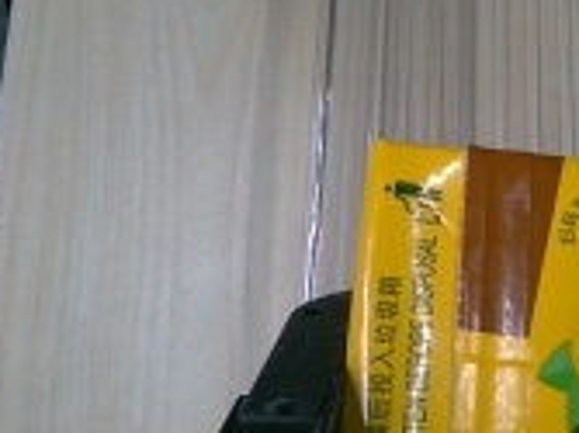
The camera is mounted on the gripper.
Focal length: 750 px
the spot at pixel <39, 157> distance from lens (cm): 25.7
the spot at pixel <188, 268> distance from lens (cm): 23.4
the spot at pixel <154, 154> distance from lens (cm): 25.0
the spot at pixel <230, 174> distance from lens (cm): 24.2
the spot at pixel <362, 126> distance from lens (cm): 23.9
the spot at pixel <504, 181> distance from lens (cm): 7.6
